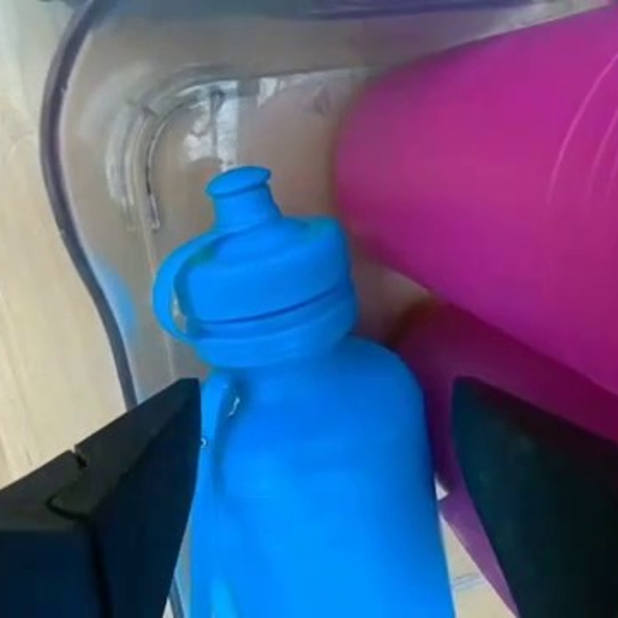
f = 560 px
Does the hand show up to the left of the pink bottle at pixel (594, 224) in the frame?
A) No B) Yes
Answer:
B
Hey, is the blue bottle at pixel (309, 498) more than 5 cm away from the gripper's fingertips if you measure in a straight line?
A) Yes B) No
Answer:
B
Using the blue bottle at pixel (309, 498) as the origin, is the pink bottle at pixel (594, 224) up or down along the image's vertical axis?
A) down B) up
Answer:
B
